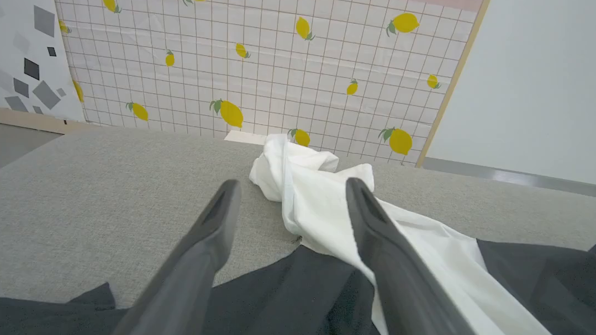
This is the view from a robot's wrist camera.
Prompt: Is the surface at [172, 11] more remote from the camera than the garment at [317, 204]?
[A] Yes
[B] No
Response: [A] Yes

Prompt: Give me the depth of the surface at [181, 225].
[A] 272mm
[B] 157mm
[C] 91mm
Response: [A] 272mm

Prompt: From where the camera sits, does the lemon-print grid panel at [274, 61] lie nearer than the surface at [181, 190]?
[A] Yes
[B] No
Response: [B] No

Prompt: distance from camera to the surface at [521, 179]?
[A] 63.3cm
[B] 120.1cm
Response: [B] 120.1cm

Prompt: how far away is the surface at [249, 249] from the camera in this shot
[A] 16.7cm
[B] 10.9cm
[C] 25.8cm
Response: [C] 25.8cm

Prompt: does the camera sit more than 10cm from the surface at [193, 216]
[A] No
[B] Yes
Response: [B] Yes

